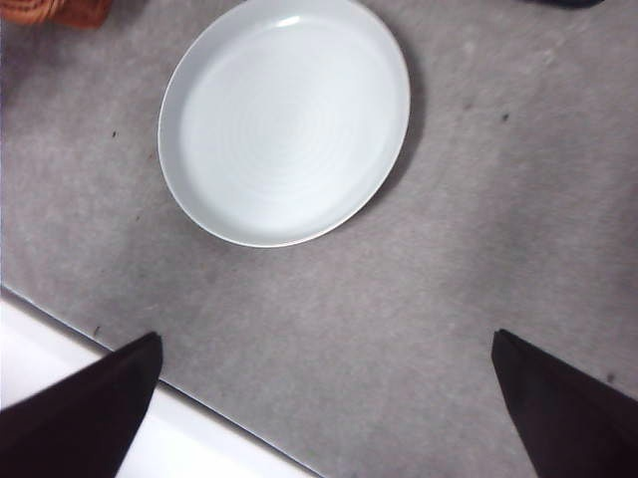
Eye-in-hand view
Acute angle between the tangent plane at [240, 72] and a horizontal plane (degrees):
2
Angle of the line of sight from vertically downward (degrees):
19
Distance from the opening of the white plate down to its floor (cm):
1.5
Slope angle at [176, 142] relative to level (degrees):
40
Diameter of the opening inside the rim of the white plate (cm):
17.6
